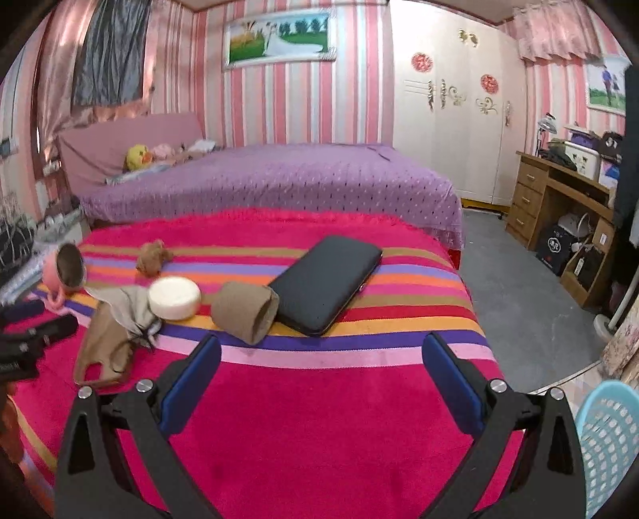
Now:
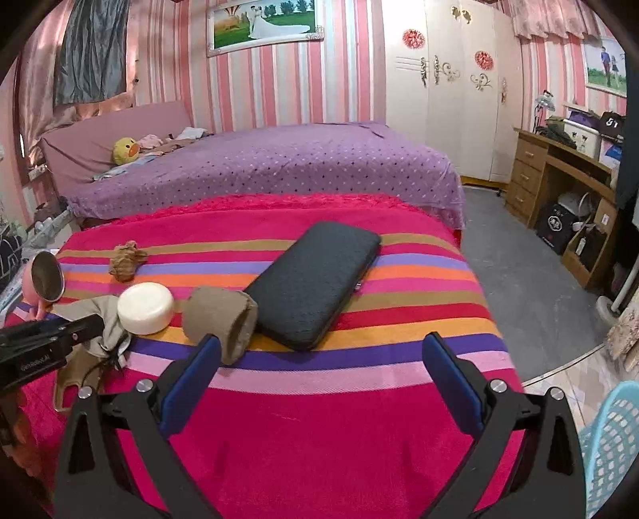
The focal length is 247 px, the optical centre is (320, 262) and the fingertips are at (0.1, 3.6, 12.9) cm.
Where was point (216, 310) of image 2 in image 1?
[243, 300]
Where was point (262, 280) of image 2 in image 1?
[281, 280]
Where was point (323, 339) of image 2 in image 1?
[331, 327]
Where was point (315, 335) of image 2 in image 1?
[325, 324]
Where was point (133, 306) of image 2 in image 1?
[165, 295]
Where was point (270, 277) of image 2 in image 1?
[288, 278]
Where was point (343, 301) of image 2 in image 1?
[348, 299]
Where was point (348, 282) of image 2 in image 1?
[353, 284]
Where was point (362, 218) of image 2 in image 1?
[366, 234]
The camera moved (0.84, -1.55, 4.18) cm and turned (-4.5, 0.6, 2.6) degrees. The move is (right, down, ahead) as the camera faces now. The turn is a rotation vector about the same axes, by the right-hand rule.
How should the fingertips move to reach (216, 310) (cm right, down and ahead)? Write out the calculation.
Match in image 1: (243, 300)
Lens distortion: too large to triangulate
Estimated depth: about 16.0 cm
Right of the camera: about -7.2 cm
Down from the camera: about 3.4 cm
From the fingertips = (right, down, depth) - fingertips = (-7.2, 3.4, 16.0) - (0.1, 3.6, 12.9) = (-7.3, -0.2, 3.1) cm
Would closing now pinch that exact spot? no
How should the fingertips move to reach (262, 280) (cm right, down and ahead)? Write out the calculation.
Match in image 1: (281, 280)
Lens distortion: small
With the camera's turn undone = (281, 280) rotated by (4.5, -0.6, -2.6) degrees = (279, 262)
Parallax in y = 262 - 280 = -18 px
Pixels from centre = 262 - 262 = 0 px
Depth = (focal length * move down - pixels from centre * move ahead) / parallax = (247 * (-1.55) - 0 * 4.18) / (-18) = (-382.85 - 0) / (-18) = -382.85 / (-18) = 21.3 cm
Right of the camera = (x - centre x) * depth / focal length = (262 - 320) * 21.3 / 247 = -5.0 cm
Down from the camera = (y - centre y) * depth / focal length = (280 - 262) * 21.3 / 247 = 1.6 cm
From the fingertips = (right, down, depth) - fingertips = (-5.0, 1.6, 21.3) - (0.1, 3.6, 12.9) = (-5.1, -2.0, 8.4) cm
Would closing now pinch that exact spot? no
